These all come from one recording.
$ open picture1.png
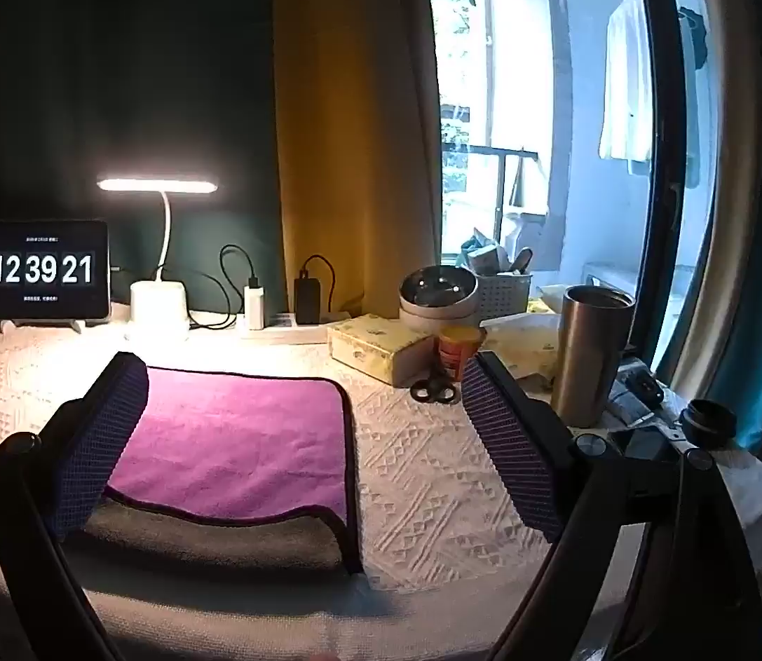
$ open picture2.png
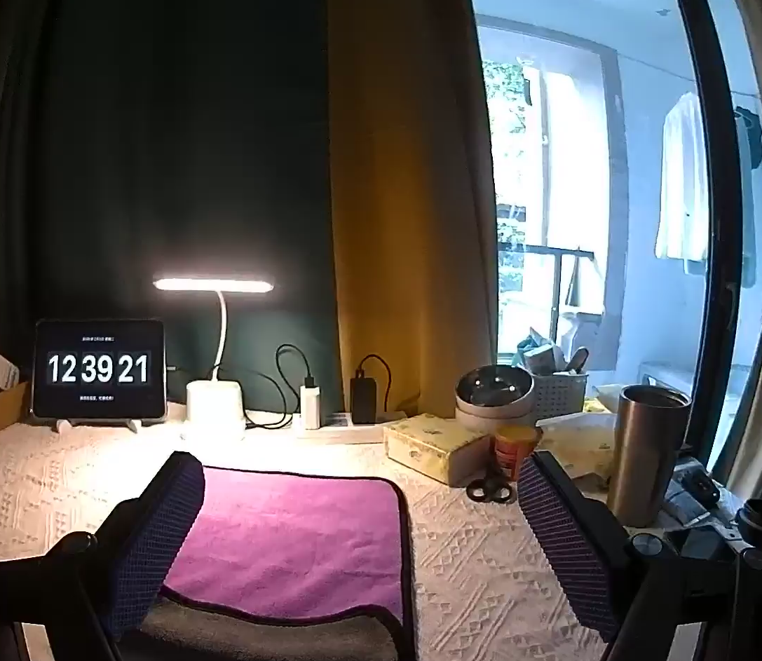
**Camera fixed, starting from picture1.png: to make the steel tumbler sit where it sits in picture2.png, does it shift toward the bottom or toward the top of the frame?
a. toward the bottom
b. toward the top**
a

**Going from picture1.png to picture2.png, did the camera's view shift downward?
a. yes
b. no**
b

